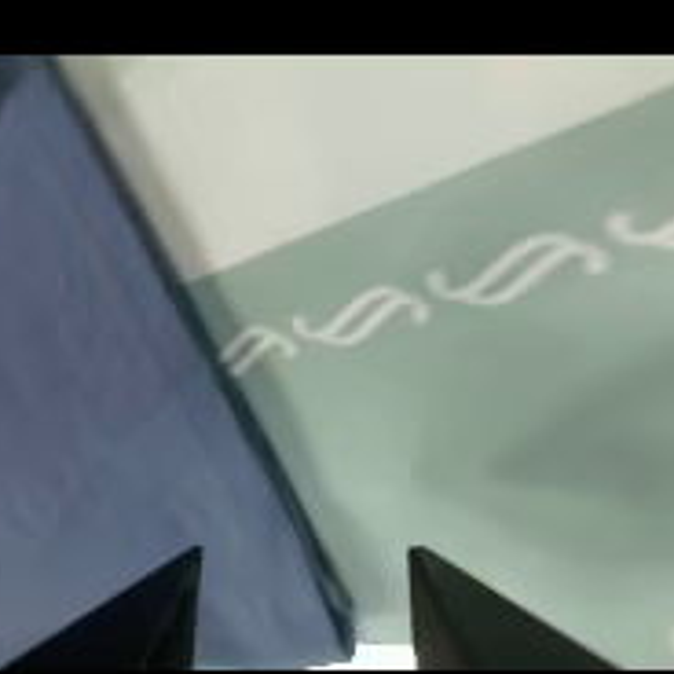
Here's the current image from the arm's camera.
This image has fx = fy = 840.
[request] Compare the depth of the point at (141, 412) and the point at (335, 239). Which is farther?
[reply] Probably the point at (141, 412).
[request] I want to know how far the point at (412, 133) is from the camera. (in inches)
[reply] The point at (412, 133) sits about 6.4 inches away.
[request] depth from camera for the point at (324, 408)
(in inches)
[reply] Maybe 7.7 inches.
[request] How far is the point at (397, 152) from me, looking through this camera in inches?
[reply] 6.5 inches or so.
[request] Need depth of the point at (481, 111) from the camera. (in inches)
[reply] Estimated at 6.1 inches.
[request] For this image, is the point at (371, 152) less than 10 inches away from the camera? (Y/N)
[reply] Y
[request] Any idea how far the point at (412, 133) is from the point at (335, 239) in inches?
[reply] roughly 1.1 inches
